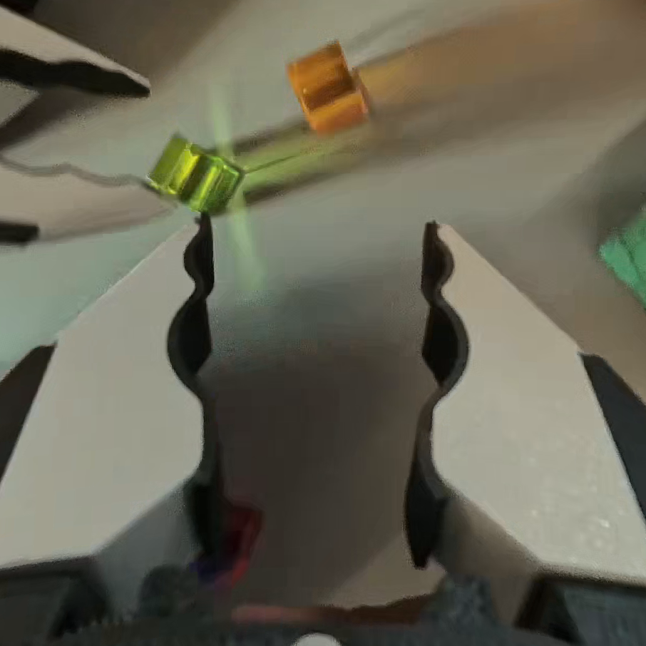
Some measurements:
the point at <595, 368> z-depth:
3.5 inches
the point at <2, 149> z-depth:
11.5 inches
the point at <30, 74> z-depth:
8.1 inches
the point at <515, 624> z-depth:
2.8 inches
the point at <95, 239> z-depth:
10.8 inches
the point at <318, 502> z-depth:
9.6 inches
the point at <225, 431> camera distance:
10.0 inches
